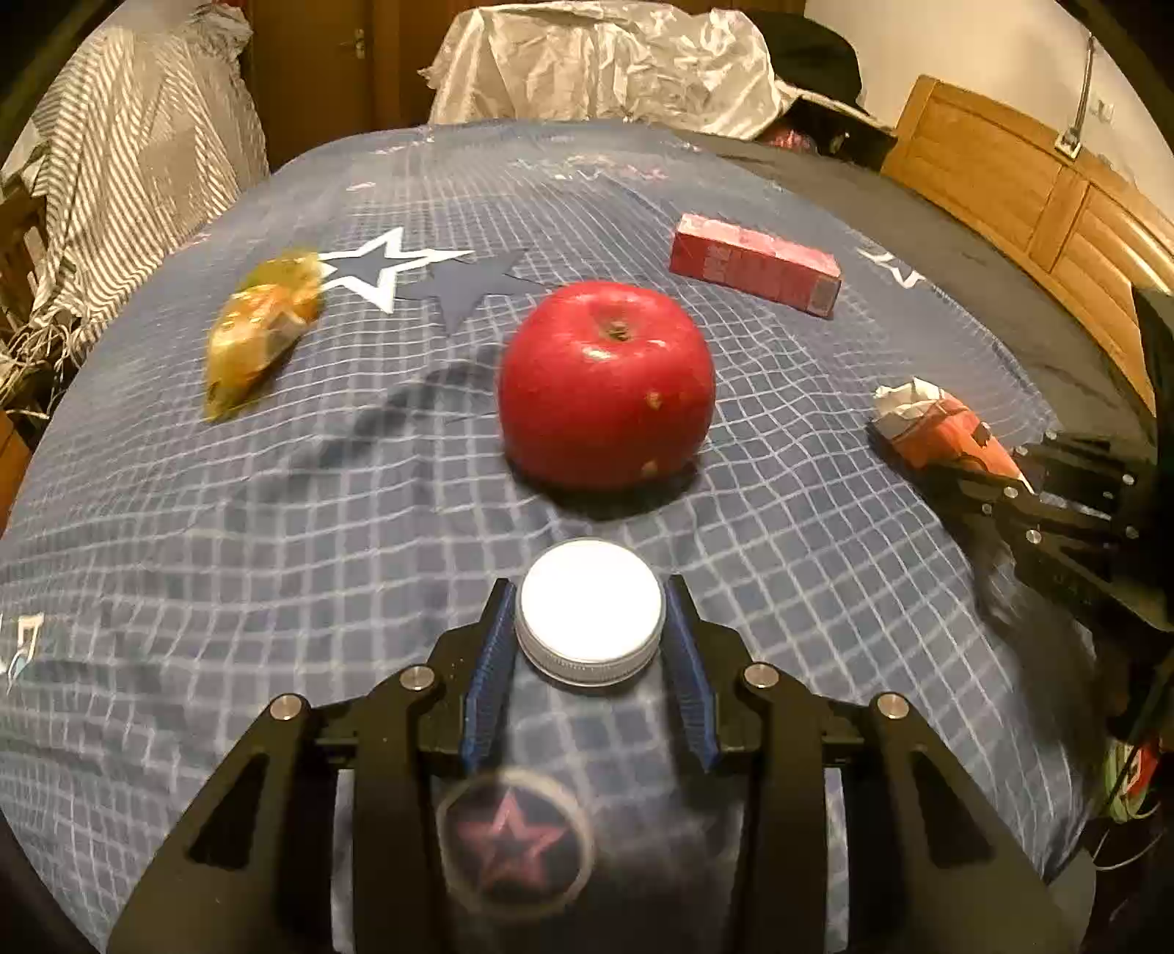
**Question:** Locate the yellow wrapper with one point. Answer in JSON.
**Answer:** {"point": [261, 338]}

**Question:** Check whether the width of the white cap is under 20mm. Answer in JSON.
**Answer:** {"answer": false}

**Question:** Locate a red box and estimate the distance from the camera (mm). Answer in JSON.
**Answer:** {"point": [756, 263], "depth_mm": 269}

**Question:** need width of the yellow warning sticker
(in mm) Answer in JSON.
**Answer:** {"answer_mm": null}

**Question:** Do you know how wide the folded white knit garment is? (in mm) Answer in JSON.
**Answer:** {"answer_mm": null}

